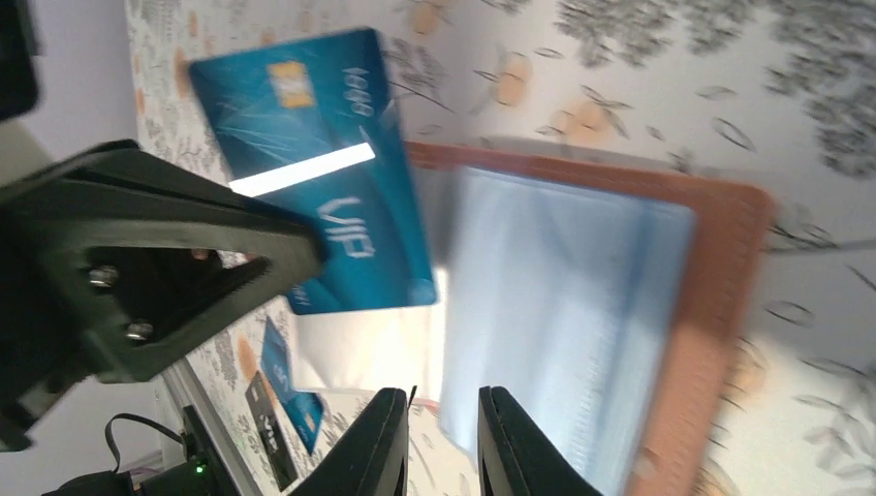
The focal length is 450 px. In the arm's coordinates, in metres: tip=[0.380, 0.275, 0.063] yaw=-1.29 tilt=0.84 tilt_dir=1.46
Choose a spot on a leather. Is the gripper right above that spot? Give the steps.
Leather: at (731, 206)
Spot straight below the gripper: (570, 351)
Offset right in the picture ~ 0.037 m
Offset up in the picture ~ 0.042 m
Picture right, in the arm's axes = (cos(yaw), sin(yaw)) = (cos(-1.29), sin(-1.29)) = (0.277, -0.961)
Picture up, in the arm's axes = (-sin(yaw), cos(yaw)) = (0.961, 0.277)
Move = offset right * picture right + offset up * picture up = 0.037 * (0.277, -0.961) + 0.042 * (0.961, 0.277) = (0.051, -0.024) m
New position = tip + move = (0.380, 0.275) + (0.051, -0.024) = (0.431, 0.251) m
Distance to move = sqrt(0.051**2 + (-0.024)**2) = 0.056 m
Lined up (within 0.02 m)? 0.056 >= 0.02, so no
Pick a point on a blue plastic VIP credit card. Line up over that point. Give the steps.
Blue plastic VIP credit card: at (296, 102)
Spot straight below the gripper: (570, 351)
Offset right in the picture ~ -0.049 m
Offset up in the picture ~ 0.069 m
Picture right, in the arm's axes = (cos(yaw), sin(yaw)) = (cos(-1.29), sin(-1.29)) = (0.277, -0.961)
Picture up, in the arm's axes = (-sin(yaw), cos(yaw)) = (0.961, 0.277)
Move = offset right * picture right + offset up * picture up = -0.049 * (0.277, -0.961) + 0.069 * (0.961, 0.277) = (0.053, 0.066) m
New position = tip + move = (0.380, 0.275) + (0.053, 0.066) = (0.433, 0.341) m
Distance to move = sqrt(0.053**2 + 0.066**2) = 0.085 m
Lined up before the move (within 0.02 m)? 0.085 >= 0.02, so no
